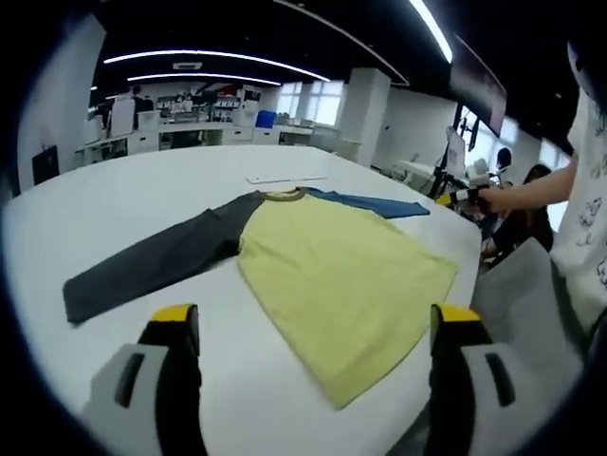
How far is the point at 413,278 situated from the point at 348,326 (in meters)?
0.16

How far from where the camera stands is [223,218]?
34.3 cm

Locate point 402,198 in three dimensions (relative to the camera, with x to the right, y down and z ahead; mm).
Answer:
(350, -99, 717)

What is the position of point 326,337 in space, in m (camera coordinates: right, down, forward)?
(0.015, 0.121, 0.188)

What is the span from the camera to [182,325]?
0.240ft

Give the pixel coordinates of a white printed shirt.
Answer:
[588, 218]

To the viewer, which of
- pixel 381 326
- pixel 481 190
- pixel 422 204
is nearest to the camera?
pixel 381 326

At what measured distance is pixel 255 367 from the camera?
144 millimetres

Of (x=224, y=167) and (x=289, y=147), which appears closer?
(x=224, y=167)

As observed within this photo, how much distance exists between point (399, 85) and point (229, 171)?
573.6cm

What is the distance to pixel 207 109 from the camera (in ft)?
15.36

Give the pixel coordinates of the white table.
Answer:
(114, 190)

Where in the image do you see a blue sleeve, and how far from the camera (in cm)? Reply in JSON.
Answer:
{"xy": [370, 203], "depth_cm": 56.7}

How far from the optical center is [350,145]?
3.82 m

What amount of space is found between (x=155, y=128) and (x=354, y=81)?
4531 mm

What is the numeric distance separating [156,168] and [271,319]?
67.0cm

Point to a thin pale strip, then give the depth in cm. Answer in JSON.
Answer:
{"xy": [285, 178], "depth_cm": 62.4}

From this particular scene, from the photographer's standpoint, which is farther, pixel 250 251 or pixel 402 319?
pixel 250 251

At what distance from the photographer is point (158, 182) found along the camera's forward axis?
1.418ft

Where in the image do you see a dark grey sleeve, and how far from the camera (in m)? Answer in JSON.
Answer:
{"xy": [152, 266], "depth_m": 0.205}

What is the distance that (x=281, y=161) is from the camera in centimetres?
82.3

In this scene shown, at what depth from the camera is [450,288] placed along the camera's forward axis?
11.41 inches
